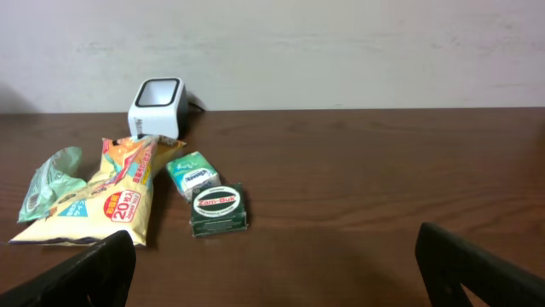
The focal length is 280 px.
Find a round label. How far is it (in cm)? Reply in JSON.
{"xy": [216, 201], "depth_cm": 32.6}
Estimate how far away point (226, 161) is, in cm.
44.4
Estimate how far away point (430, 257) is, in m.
0.086
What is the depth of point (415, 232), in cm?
30.3
